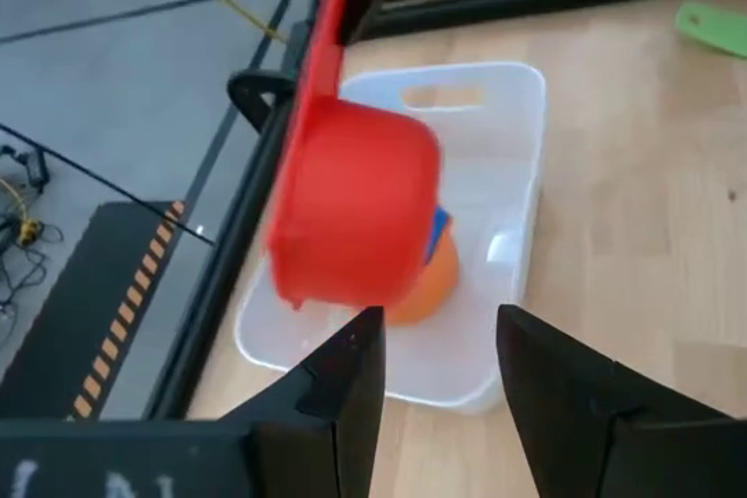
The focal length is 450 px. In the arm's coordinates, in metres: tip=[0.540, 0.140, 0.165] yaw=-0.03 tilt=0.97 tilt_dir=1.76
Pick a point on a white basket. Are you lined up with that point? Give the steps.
White basket: at (443, 372)
Where the gripper would land if lowered vertically: (515, 448)
Offset right in the image ~ -0.036 m
Offset up in the image ~ 0.044 m
Image right, in the arm's axes = (cos(yaw), sin(yaw)) = (cos(-0.03), sin(-0.03)) = (1.000, -0.030)
Image up, in the arm's axes = (-sin(yaw), cos(yaw)) = (0.030, 1.000)
Move = offset right * image right + offset up * image up = -0.036 * (1.000, -0.030) + 0.044 * (0.030, 1.000) = (-0.035, 0.045) m
New position = tip + move = (0.540, 0.140) + (-0.035, 0.045) = (0.505, 0.185) m
Distance to move = sqrt((-0.035)**2 + 0.045**2) = 0.057 m
Lined up (within 0.02 m)? 0.057 >= 0.02, so no
